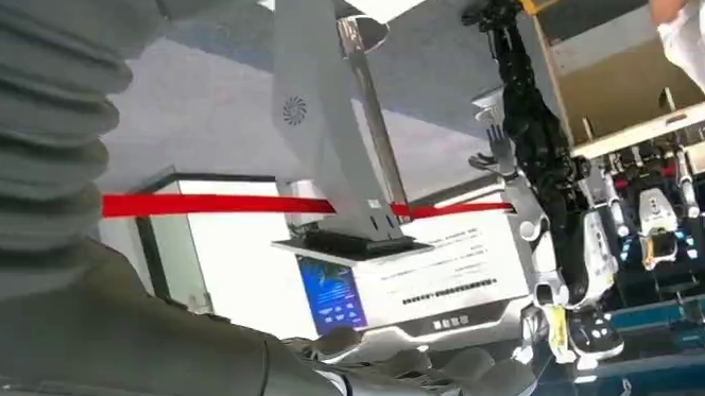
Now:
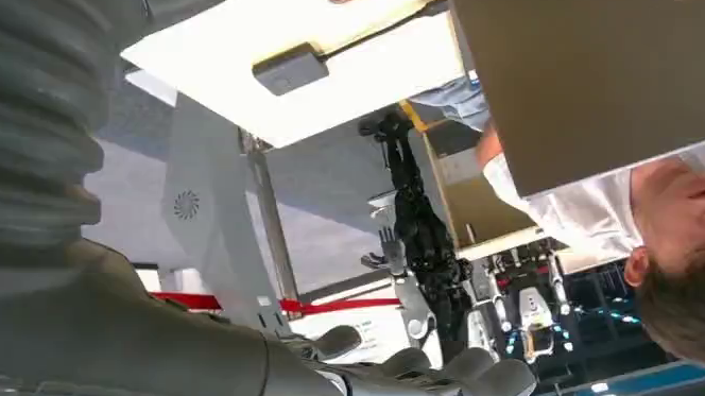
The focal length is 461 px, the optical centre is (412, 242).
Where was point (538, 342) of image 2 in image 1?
[660, 247]
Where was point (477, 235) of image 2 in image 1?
[594, 129]
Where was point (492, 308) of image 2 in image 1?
[607, 212]
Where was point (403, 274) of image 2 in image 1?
[514, 174]
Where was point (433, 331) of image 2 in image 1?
[547, 233]
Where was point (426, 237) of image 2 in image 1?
[538, 134]
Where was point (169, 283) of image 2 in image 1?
[286, 193]
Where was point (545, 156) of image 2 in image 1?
out of view
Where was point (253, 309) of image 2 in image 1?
[365, 211]
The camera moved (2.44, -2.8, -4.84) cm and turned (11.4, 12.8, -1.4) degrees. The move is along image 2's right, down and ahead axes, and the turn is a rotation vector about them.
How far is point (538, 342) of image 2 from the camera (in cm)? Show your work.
Same point in image 1: (660, 247)
Lens distortion: small
Without the rotation = (660, 247) rotated by (-11.4, -12.8, 1.4) degrees = (542, 340)
Parallax in x = 542 - 538 = 4 px, too small to triangulate
Depth: about 472.6 cm
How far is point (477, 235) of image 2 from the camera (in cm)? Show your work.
Same point in image 1: (594, 129)
Lens distortion: small
Without the rotation = (594, 129) rotated by (-11.4, -12.8, 1.4) degrees = (481, 230)
Parallax in y = 230 - 235 = -5 px, too small to triangulate
Depth: about 283.2 cm
